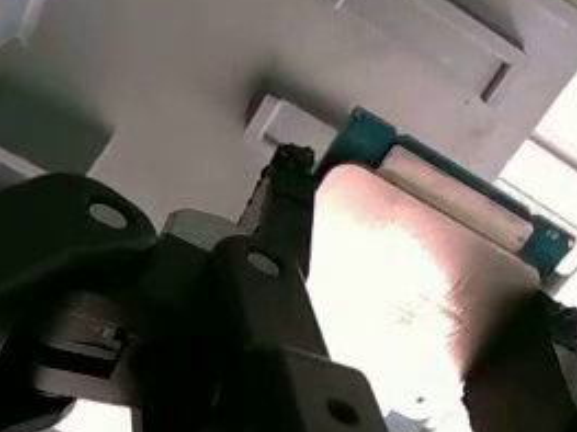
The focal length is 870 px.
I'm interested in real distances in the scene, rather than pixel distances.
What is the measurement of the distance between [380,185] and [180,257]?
3.9 centimetres

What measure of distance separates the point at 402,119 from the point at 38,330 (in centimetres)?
18.1

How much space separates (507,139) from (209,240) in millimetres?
167

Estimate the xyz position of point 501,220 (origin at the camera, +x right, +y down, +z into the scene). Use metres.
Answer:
(0.035, 0.001, 0.143)

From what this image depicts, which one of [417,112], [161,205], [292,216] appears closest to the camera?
[292,216]

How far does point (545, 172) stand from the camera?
278mm

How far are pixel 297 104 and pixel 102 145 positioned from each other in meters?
0.060

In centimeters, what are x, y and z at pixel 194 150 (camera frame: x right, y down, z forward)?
(-2.9, -2.0, 27.6)

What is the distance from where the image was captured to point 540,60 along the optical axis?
10.04 inches

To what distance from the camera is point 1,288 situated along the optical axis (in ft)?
0.293

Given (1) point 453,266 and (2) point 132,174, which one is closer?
(1) point 453,266

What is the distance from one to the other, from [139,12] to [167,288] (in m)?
0.169

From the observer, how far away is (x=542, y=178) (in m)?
0.279

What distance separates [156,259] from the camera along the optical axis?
11.2 centimetres

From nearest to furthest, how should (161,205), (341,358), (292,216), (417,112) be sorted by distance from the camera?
(292,216), (341,358), (417,112), (161,205)

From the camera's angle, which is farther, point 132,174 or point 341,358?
point 132,174

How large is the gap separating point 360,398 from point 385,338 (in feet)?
0.208

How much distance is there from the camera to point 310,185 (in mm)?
138

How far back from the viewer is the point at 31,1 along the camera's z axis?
258 millimetres

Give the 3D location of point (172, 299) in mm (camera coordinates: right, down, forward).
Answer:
(-14, 10, 106)

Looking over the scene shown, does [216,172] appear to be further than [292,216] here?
Yes

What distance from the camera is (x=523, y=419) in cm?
13.2

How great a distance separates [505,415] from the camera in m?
0.138
